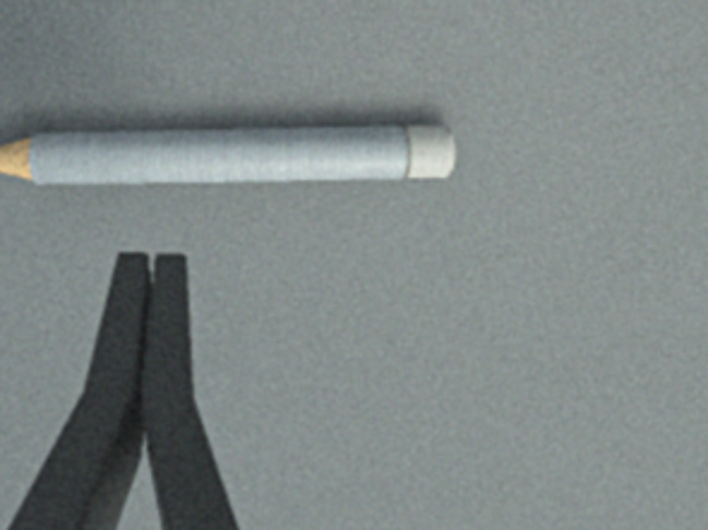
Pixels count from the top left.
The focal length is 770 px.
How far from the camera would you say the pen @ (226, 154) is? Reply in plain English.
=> Along the camera's viewing axis, the pen @ (226, 154) is 0.145 m out.
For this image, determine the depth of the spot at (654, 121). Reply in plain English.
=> From where the picture was taken, the spot at (654, 121) is about 0.164 m away.
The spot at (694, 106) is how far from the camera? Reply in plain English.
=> From where the picture was taken, the spot at (694, 106) is about 0.163 m away.
